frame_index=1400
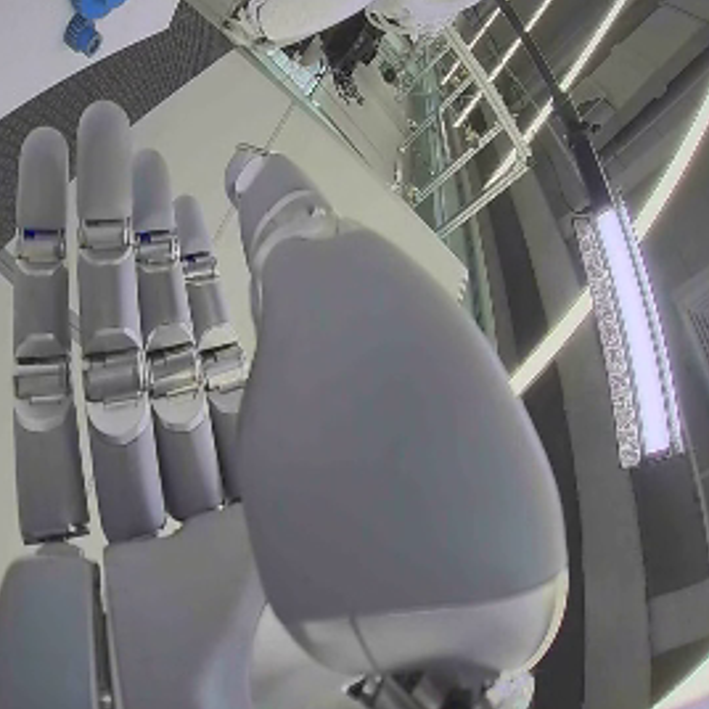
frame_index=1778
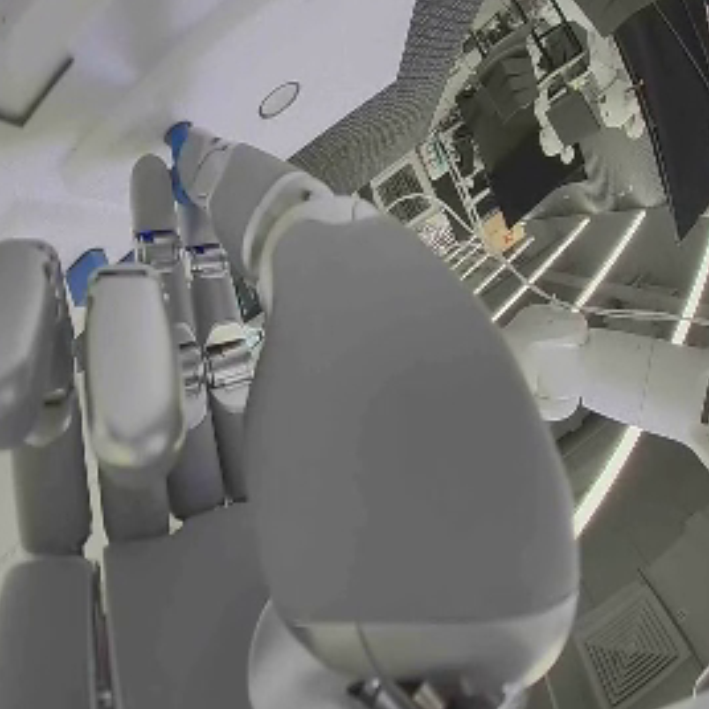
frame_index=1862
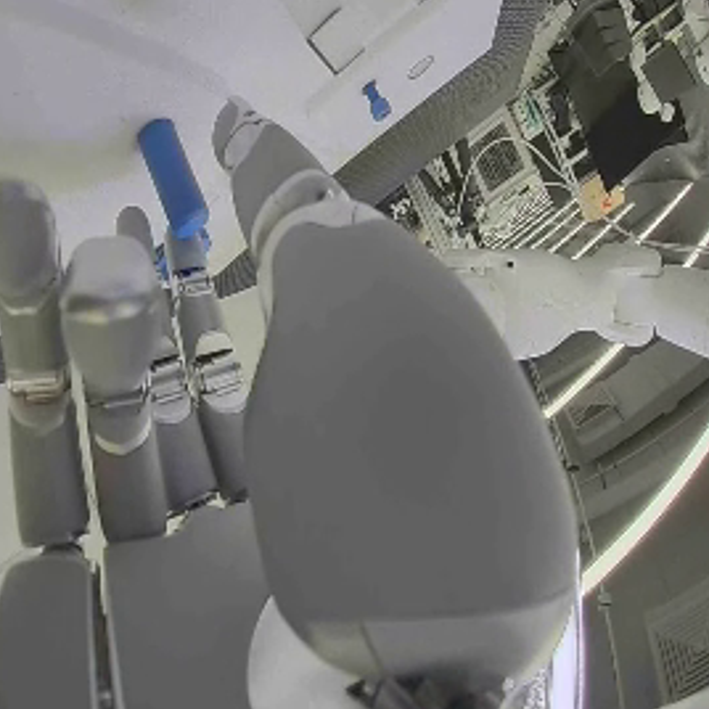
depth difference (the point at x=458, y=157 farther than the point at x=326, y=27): 62.8 centimetres
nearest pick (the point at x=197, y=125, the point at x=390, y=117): The point at x=197, y=125
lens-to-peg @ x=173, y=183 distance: 11.3 centimetres
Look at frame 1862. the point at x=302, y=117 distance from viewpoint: 19.3 centimetres
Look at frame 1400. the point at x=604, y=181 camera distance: 52.1 centimetres
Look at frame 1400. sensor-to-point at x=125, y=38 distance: 20.9 centimetres
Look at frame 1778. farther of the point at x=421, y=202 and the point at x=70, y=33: The point at x=421, y=202
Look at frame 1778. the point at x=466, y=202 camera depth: 290.7 centimetres
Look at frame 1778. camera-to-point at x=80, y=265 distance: 13.8 centimetres
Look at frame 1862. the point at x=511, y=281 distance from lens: 40.4 centimetres
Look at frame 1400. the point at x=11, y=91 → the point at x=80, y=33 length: 5.4 centimetres
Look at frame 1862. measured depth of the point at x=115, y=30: 6.9 centimetres
